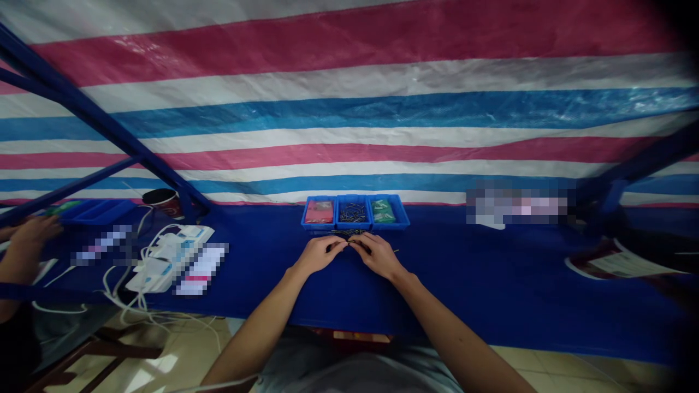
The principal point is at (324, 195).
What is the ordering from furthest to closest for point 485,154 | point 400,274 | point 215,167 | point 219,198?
point 219,198, point 215,167, point 485,154, point 400,274

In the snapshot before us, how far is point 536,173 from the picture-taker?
17.24 inches

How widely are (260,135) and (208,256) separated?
0.448 m

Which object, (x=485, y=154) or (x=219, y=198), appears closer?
(x=485, y=154)

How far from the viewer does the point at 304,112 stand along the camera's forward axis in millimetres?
380

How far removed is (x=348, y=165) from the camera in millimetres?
504

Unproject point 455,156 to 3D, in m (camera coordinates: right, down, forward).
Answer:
(0.327, -0.130, 0.426)

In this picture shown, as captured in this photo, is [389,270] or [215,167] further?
[215,167]

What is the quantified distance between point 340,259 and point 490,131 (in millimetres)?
481

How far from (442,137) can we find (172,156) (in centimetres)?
68.6

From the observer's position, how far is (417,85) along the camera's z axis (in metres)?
0.301

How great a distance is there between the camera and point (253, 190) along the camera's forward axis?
55.8 cm

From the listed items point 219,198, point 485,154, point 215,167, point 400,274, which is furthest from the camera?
point 219,198

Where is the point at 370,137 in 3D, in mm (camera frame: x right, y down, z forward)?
(113, -187, 410)

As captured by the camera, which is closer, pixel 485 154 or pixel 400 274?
pixel 400 274

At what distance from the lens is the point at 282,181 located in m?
0.549

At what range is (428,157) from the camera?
432 millimetres

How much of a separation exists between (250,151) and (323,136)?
20.5 cm

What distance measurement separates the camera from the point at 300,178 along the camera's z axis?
1.799ft

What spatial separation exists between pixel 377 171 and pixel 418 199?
0.193m

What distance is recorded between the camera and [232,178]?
1.722ft

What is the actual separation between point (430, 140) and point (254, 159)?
1.463ft

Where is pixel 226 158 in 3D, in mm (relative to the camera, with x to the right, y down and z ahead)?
(-269, -138, 470)
